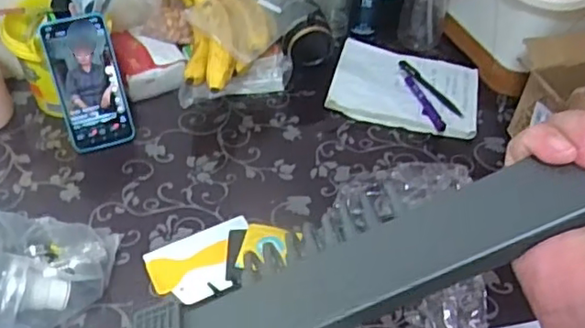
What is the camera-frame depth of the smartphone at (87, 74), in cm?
78.5
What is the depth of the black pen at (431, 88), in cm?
88.6
